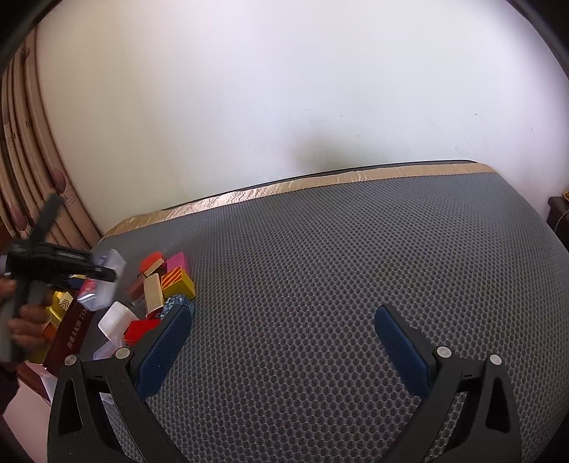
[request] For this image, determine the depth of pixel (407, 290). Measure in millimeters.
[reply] ~176 millimeters
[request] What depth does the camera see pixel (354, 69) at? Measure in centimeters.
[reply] ~28.6 centimeters
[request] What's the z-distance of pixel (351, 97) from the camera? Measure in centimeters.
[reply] ~32.4 centimeters
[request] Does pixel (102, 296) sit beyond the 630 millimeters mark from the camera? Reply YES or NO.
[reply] NO
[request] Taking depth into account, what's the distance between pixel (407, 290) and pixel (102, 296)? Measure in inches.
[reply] ~16.5 inches
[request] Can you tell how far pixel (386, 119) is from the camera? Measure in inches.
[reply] ~13.2 inches
